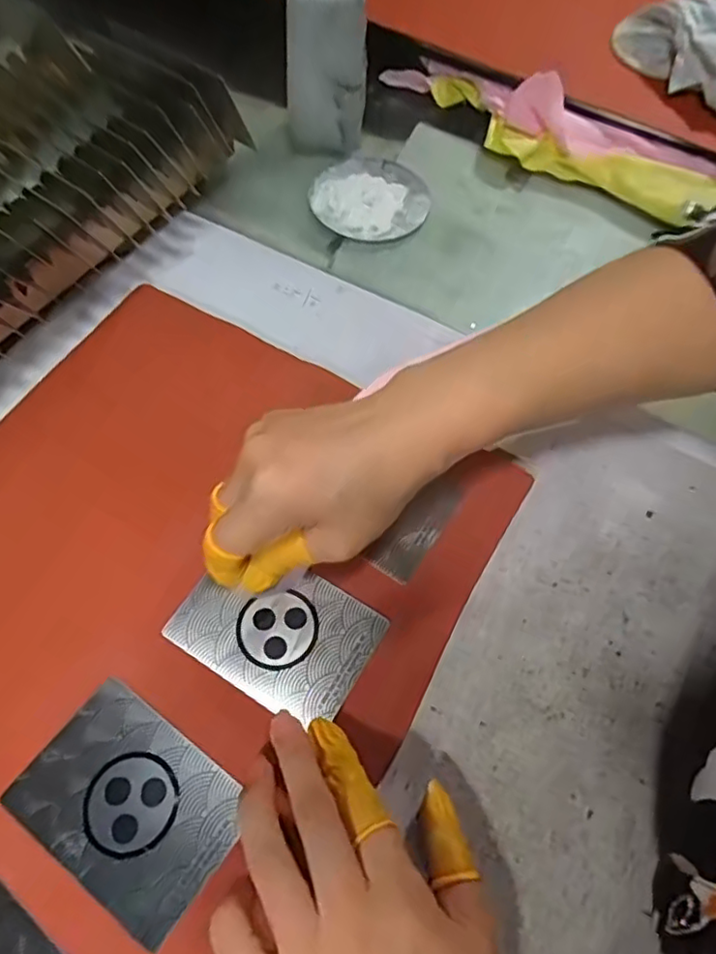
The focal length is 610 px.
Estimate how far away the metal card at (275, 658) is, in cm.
28.7
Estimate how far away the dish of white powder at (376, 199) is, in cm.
43.7
